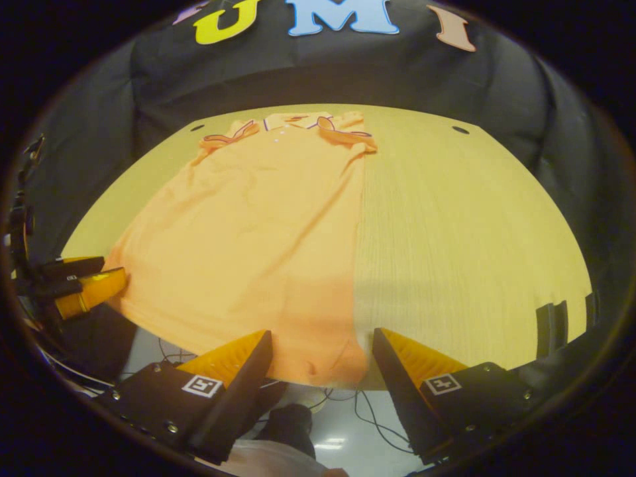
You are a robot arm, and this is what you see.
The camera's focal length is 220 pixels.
The spot at pixel column 359, row 99 vs the spot at pixel column 190, row 271: how much deeper into the scene is the first, in inches? Number only. 13.9
The spot at pixel column 396, row 228 vs the spot at pixel column 289, row 322: how much deeper into the scene is the first, in inches? Number only. 2.3
The spot at pixel column 327, row 217 vs the spot at pixel column 381, row 343: how much deeper into the scene is the first, in inches? Number only. 4.3
Estimate the camera's range to the spot at pixel column 438, row 124. Answer in inches. Number only. 17.5
